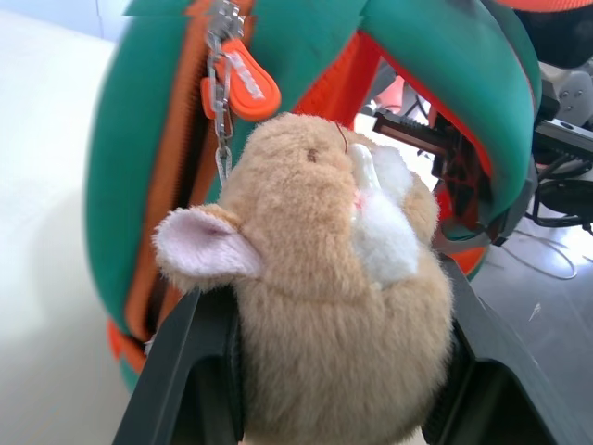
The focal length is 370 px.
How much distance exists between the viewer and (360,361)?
61 millimetres

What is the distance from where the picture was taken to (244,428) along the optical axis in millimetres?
68

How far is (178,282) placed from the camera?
0.221 feet

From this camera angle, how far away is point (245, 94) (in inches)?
3.82

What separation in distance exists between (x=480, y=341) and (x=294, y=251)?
34mm

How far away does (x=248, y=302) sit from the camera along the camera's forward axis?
6.5cm

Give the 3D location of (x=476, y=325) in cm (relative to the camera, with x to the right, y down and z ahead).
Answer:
(3.1, 1.8, 6.3)

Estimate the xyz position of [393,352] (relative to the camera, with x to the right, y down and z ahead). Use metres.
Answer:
(0.016, 0.021, 0.060)

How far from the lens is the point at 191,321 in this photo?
2.48 inches

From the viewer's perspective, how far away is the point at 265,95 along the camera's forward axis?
0.319 feet

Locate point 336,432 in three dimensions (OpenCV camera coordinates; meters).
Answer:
(0.007, 0.037, 0.064)

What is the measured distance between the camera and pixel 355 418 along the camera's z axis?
63 mm

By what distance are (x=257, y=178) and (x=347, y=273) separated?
27 millimetres

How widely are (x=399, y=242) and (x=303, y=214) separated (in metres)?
0.02

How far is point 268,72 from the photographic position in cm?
10.7

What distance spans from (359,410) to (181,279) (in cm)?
3.9
